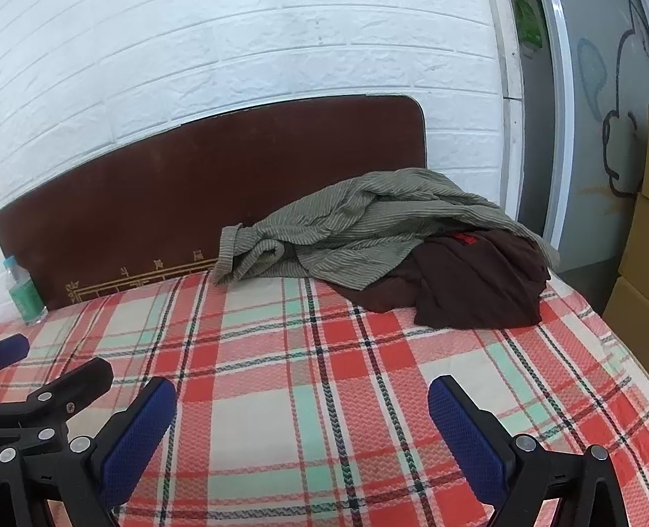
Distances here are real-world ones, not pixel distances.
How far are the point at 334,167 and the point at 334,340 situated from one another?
0.839ft

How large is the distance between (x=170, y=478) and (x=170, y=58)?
1.702 feet

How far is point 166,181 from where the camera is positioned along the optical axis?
40.6 centimetres

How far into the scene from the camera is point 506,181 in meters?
0.59

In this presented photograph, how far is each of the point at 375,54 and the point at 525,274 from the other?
1.264ft

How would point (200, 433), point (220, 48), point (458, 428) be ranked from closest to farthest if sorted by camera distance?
1. point (458, 428)
2. point (200, 433)
3. point (220, 48)

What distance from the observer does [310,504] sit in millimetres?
182

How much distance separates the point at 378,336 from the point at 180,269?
336 millimetres

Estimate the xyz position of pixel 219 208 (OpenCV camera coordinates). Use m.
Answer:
(-0.157, -0.085, 0.437)

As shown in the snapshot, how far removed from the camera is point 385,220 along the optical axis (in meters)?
0.39

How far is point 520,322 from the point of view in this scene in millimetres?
304

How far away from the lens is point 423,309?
1.091ft

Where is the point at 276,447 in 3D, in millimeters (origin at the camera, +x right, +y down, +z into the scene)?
(-39, 160, 230)

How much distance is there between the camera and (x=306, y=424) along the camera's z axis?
248 millimetres

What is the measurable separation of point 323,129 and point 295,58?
12.0 cm

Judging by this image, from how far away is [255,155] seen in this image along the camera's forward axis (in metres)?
0.42

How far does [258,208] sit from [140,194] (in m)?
0.19

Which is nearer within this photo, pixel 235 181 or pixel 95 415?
pixel 95 415

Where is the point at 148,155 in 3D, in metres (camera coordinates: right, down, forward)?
(-0.258, -0.168, 0.383)

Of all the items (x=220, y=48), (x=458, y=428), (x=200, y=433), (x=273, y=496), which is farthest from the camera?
(x=220, y=48)

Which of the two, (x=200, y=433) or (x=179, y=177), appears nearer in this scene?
(x=200, y=433)

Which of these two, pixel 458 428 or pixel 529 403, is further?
pixel 529 403

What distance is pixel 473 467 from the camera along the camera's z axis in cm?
6.6
